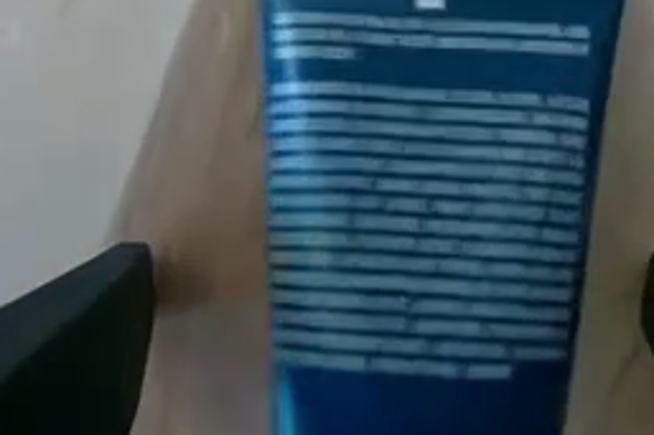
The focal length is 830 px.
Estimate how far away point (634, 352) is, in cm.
10.9
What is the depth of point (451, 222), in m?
0.092
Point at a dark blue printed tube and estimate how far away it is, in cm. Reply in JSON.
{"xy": [438, 26], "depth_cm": 9.7}
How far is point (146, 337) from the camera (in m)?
0.104
